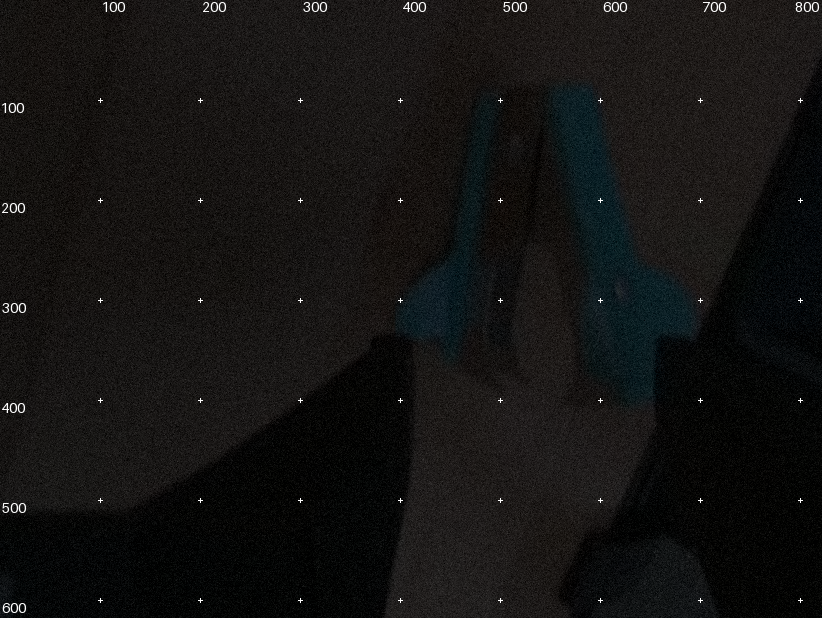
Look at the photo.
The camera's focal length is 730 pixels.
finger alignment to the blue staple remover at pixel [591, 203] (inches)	0.3 to the right, 0.9 up
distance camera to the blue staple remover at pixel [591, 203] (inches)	4.4
